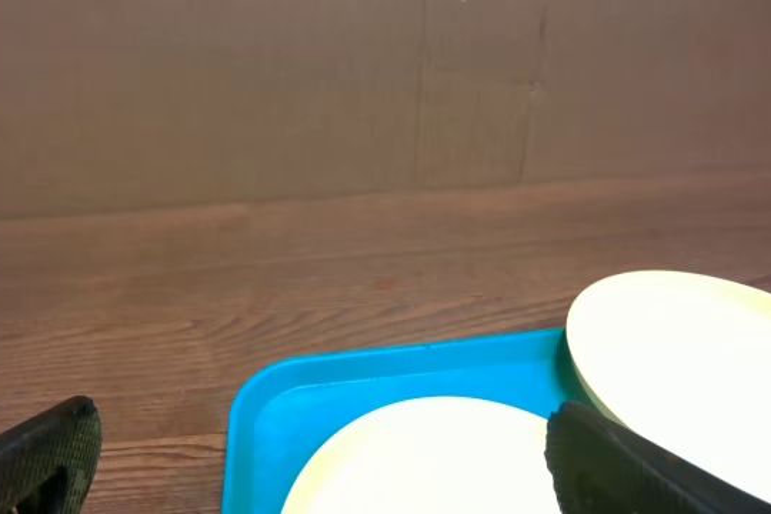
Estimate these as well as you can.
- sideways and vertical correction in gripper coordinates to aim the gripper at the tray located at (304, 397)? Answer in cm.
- Move the gripper 1.3 centimetres to the left and 15.3 centimetres down.
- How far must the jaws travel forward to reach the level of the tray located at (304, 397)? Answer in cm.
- Approx. 17.2 centimetres.
